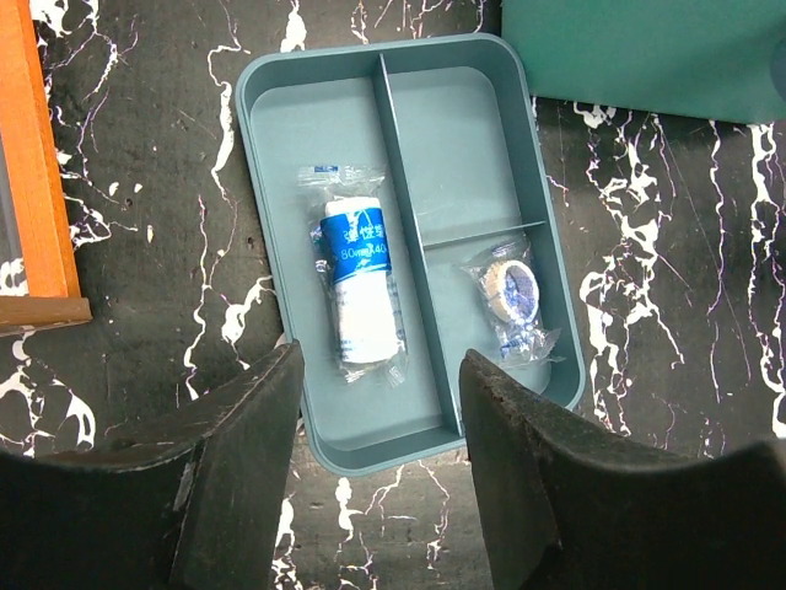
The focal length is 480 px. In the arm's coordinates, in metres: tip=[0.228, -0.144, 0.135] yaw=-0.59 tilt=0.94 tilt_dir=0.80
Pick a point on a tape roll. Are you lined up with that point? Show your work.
Tape roll: at (511, 289)
Going straight down, the gripper lands at: (337, 344)
Error right in the picture ≈ 0.098 m
Error up in the picture ≈ 0.030 m
Picture right, in the arm's axes = (cos(yaw), sin(yaw)) = (cos(-0.59), sin(-0.59)) = (0.831, -0.556)
Picture up, in the arm's axes = (-sin(yaw), cos(yaw)) = (0.556, 0.831)
Move = error right · picture right + error up · picture up = 0.098 · (0.831, -0.556) + 0.030 · (0.556, 0.831) = (0.098, -0.030) m
New position = tip + move = (0.228, -0.144) + (0.098, -0.030) = (0.326, -0.174) m
Length of the move = √(0.098² + (-0.030)²) = 0.102 m
Lined up (within 0.02 m)? 0.102 ≥ 0.02, so no
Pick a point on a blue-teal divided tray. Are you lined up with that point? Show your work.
Blue-teal divided tray: at (432, 110)
Going straight down, the gripper lands at: (337, 344)
Error right in the picture ≈ 0.058 m
Error up in the picture ≈ 0.135 m
Picture right, in the arm's axes = (cos(yaw), sin(yaw)) = (cos(-0.59), sin(-0.59)) = (0.831, -0.556)
Picture up, in the arm's axes = (-sin(yaw), cos(yaw)) = (0.556, 0.831)
Move = error right · picture right + error up · picture up = 0.058 · (0.831, -0.556) + 0.135 · (0.556, 0.831) = (0.123, 0.080) m
New position = tip + move = (0.228, -0.144) + (0.123, 0.080) = (0.351, -0.064) m
Length of the move = √(0.123² + 0.080²) = 0.147 m
Lined up (within 0.02 m)? 0.147 ≥ 0.02, so no
